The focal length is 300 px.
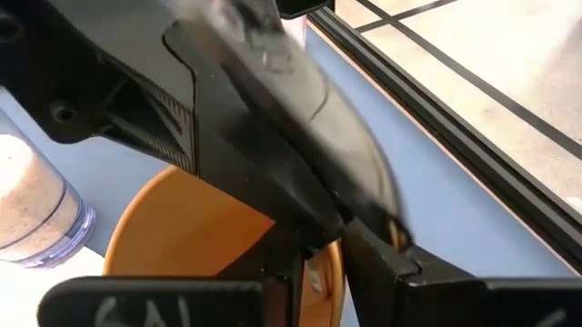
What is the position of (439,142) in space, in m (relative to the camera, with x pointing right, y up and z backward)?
(0.121, 0.019, -0.240)

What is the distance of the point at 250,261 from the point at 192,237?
78 mm

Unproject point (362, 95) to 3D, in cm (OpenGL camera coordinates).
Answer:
(6.6, 6.5, -27.7)

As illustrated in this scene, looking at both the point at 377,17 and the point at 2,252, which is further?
the point at 377,17

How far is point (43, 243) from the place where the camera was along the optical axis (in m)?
0.211

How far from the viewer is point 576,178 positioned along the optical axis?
3.669 feet

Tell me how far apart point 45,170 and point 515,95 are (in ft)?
5.678

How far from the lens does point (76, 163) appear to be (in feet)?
0.830

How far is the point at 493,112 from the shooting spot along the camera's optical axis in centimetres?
132.6

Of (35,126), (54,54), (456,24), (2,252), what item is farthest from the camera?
(456,24)

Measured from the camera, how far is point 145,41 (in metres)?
0.053

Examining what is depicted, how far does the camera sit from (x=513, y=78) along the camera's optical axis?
4.732 ft

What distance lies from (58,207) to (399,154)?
0.265 meters

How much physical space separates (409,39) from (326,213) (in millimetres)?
1854

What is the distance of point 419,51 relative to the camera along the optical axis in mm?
1594

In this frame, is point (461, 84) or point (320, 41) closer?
point (320, 41)

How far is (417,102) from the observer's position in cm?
25.6

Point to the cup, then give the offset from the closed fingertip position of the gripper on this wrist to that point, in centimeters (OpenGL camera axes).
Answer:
[200,235], offset (-5.3, -1.4, -2.5)
